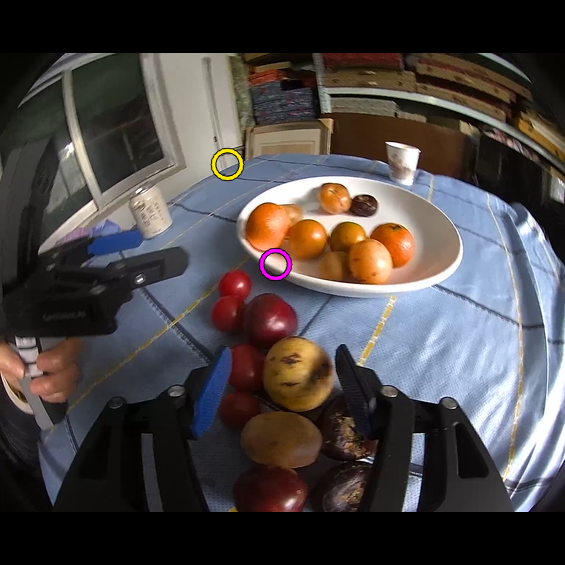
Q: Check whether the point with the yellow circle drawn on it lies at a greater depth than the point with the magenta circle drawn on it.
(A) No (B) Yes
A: (B) Yes
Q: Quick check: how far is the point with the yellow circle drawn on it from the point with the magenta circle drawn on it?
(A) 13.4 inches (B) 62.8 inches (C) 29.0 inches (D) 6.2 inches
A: (B) 62.8 inches
